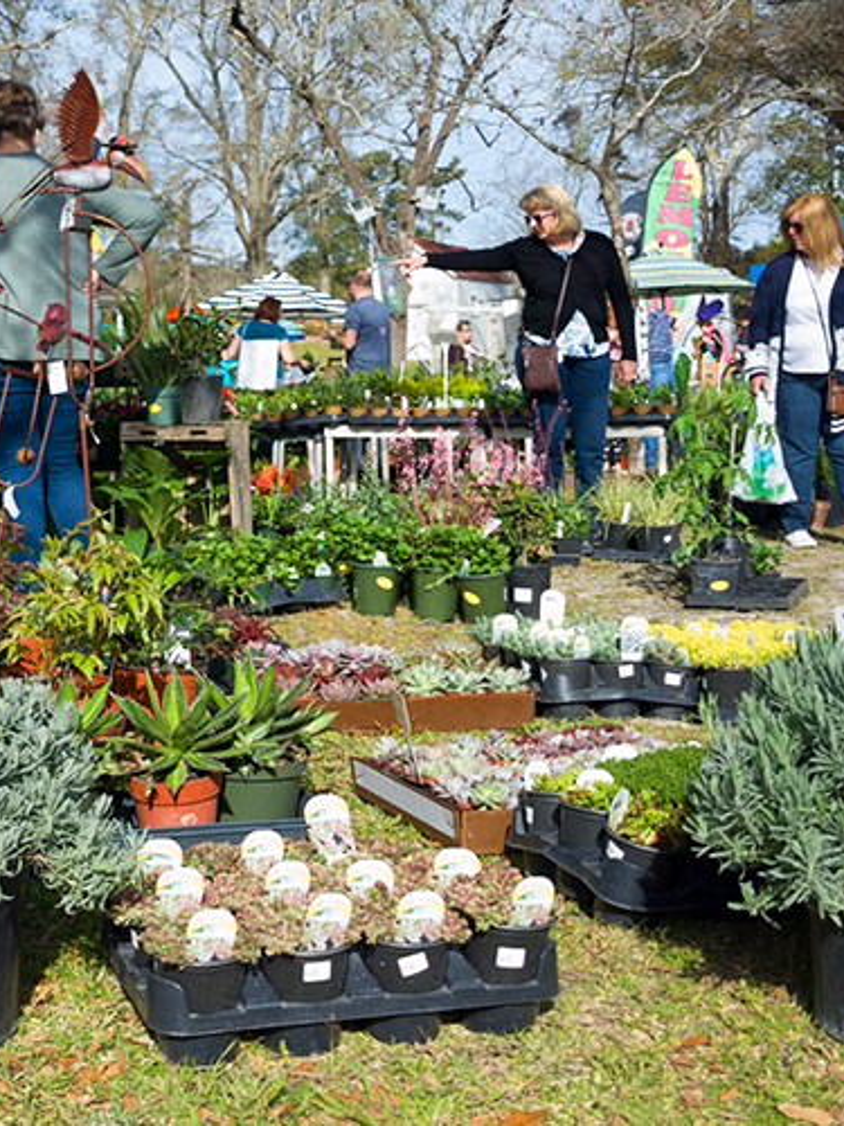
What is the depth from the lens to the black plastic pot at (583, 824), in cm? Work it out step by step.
Edge pixels: (559, 823), (604, 833)
Real size across the line of sight ≈ 11.2 cm
Size in pixels = √((604 - 559)² + (833 - 823)²) = 46 px
Focal length ≈ 1540 px
Distance = focal length · real size / size in pixels = 1540 · 11.2 / 46 = 375.0 cm
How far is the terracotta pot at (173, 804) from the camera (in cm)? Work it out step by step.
Edge pixels: (130, 794), (221, 790)
Real size across the line of sight ≈ 22.2 cm
Size in pixels = √((221 - 130)² + (794 - 790)²) = 91 px
Distance = focal length · real size / size in pixels = 1540 · 22.2 / 91 = 375.7 cm
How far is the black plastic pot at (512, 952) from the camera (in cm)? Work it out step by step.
Edge pixels: (462, 948), (550, 947)
Real size across the line of sight ≈ 17.4 cm
Size in pixels = √((550 - 462)² + (948 - 947)²) = 88 px
Distance = focal length · real size / size in pixels = 1540 · 17.4 / 88 = 304.5 cm
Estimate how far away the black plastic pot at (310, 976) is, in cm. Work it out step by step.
Edge pixels: (261, 972), (348, 964)
Real size across the line of sight ≈ 16.7 cm
Size in pixels = √((348 - 261)² + (972 - 964)²) = 87 px
Distance = focal length · real size / size in pixels = 1540 · 16.7 / 87 = 295.6 cm
